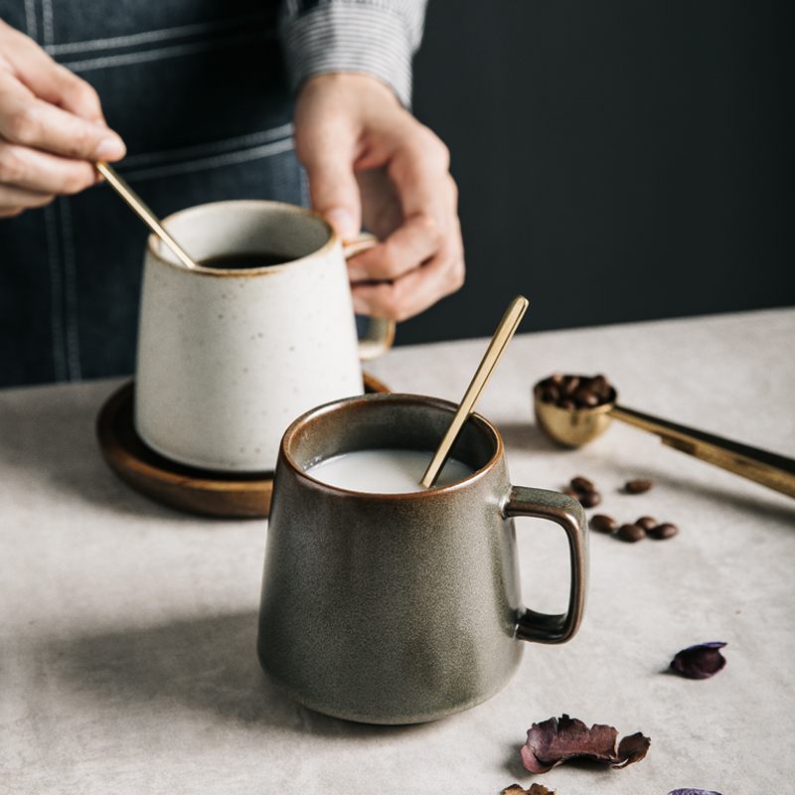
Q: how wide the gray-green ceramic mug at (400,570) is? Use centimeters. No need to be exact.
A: 11 cm wide.
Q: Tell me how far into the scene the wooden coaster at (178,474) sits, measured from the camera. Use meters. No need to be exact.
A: Roughly 0.66 m.
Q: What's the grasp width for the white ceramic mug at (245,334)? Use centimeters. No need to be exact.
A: About 11 cm.
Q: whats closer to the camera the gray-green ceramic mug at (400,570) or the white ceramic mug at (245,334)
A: The gray-green ceramic mug.
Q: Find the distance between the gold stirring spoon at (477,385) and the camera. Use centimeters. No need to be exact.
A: 53 cm.
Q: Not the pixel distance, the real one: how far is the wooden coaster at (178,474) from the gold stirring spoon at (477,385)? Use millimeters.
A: approx 186 mm
